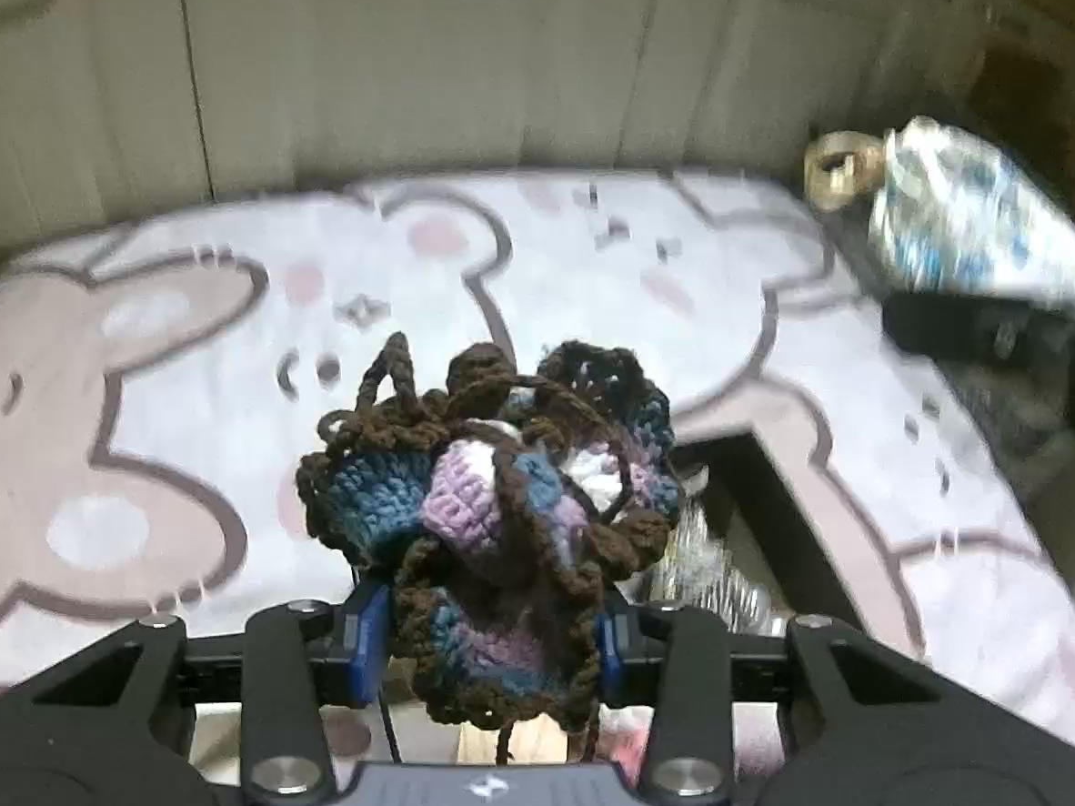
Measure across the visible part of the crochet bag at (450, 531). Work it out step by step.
Real size ≈ 7.4 cm
Endpoints: (308, 524), (665, 542)
Size in pixels = √((665 − 308)² + (542 − 524)²) = 357 px
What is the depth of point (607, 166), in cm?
55.8
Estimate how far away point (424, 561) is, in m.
0.125
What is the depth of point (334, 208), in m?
0.486
